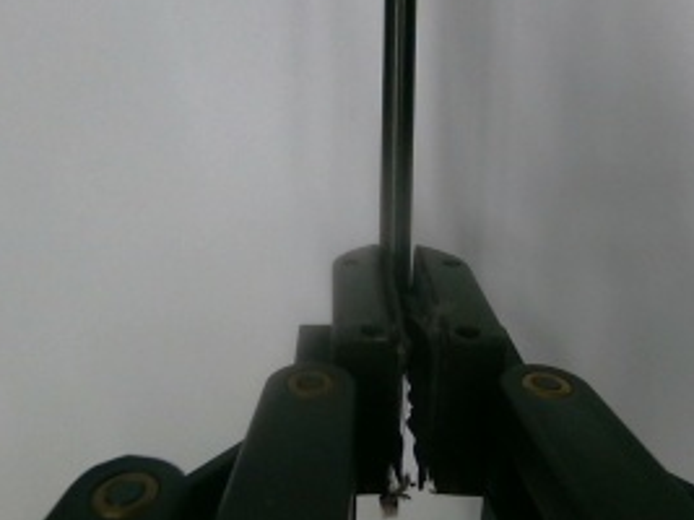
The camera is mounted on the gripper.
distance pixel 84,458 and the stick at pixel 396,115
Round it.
Roughly 13 cm
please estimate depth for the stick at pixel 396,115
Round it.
Roughly 9 cm
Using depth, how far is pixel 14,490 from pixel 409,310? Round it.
Roughly 14 cm
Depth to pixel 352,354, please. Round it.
Roughly 8 cm
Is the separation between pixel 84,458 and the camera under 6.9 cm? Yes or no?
No
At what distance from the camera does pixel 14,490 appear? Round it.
Roughly 16 cm
